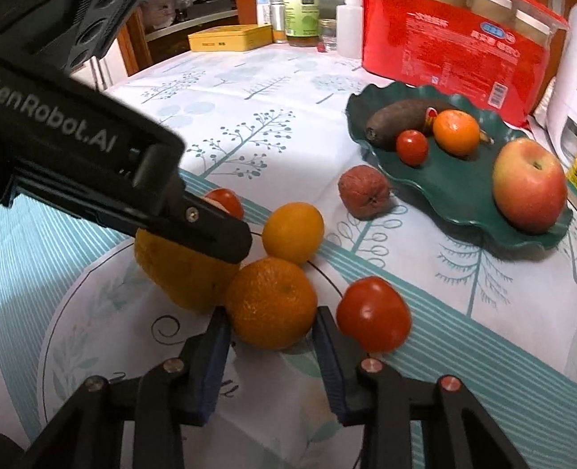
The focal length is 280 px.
- Is the spot at pixel x=415, y=47 less than 140 mm away from where the picture was taken? (yes/no)
= No.
- The spot at pixel x=265, y=289 is how far from the spot at pixel x=415, y=47 (mm)? Roughly is fine. Digits only.
= 385
- Estimate depth: the spot at pixel x=378, y=290. Measure in mm. Roughly is fine. Digits only.
= 114
